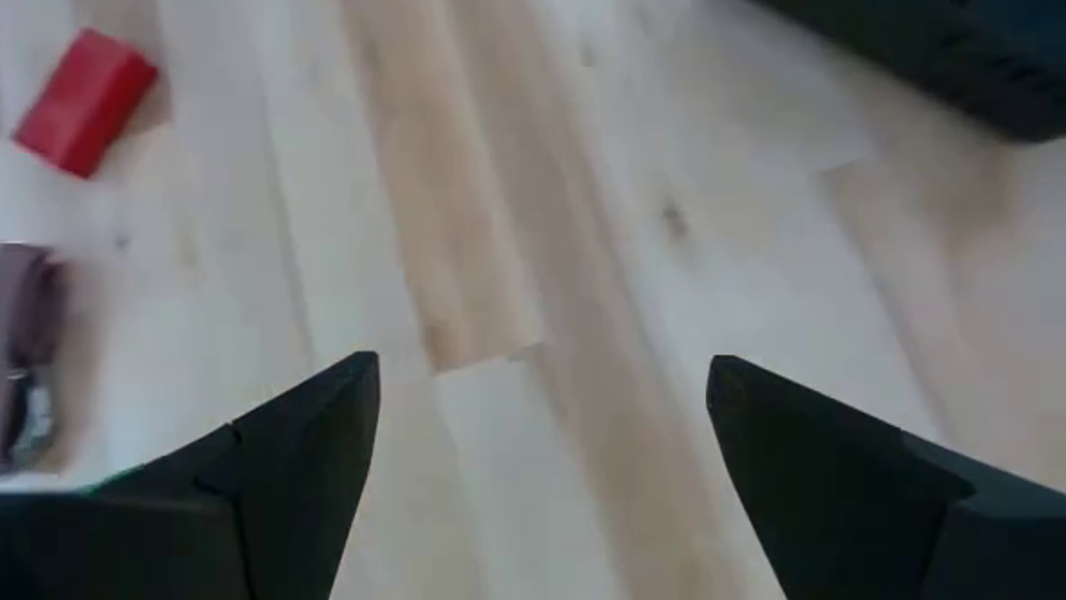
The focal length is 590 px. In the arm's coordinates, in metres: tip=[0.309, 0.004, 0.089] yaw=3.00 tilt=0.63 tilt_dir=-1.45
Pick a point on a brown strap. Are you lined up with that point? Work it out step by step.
Brown strap: at (18, 287)
Going straight down, the gripper lands at: (574, 400)
Offset right in the image ≈ -0.217 m
Offset up in the image ≈ 0.042 m
Image right, in the arm's axes = (cos(yaw), sin(yaw)) = (cos(3.00), sin(3.00)) = (-0.990, 0.141)
Image up, in the arm's axes = (-sin(yaw), cos(yaw)) = (-0.141, -0.990)
Move = offset right · image right + offset up · image up = -0.217 · (-0.990, 0.141) + 0.042 · (-0.141, -0.990) = (0.209, -0.072) m
Goal = tip + move = (0.309, 0.004) + (0.209, -0.072) = (0.518, -0.068) m
Length of the move = √(0.209² + (-0.072)²) = 0.221 m
Lined up (within 0.02 m)? 0.221 ≥ 0.02, so no
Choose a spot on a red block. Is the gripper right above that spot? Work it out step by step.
Red block: at (103, 76)
Going straight down, the gripper lands at: (574, 400)
Offset right in the image ≈ -0.201 m
Offset up in the image ≈ 0.138 m
Image right, in the arm's axes = (cos(yaw), sin(yaw)) = (cos(3.00), sin(3.00)) = (-0.990, 0.141)
Image up, in the arm's axes = (-sin(yaw), cos(yaw)) = (-0.141, -0.990)
Move = offset right · image right + offset up · image up = -0.201 · (-0.990, 0.141) + 0.138 · (-0.141, -0.990) = (0.180, -0.165) m
Goal = tip + move = (0.309, 0.004) + (0.180, -0.165) = (0.489, -0.161) m
Length of the move = √(0.180² + (-0.165)²) = 0.244 m
Lined up (within 0.02 m)? 0.244 ≥ 0.02, so no
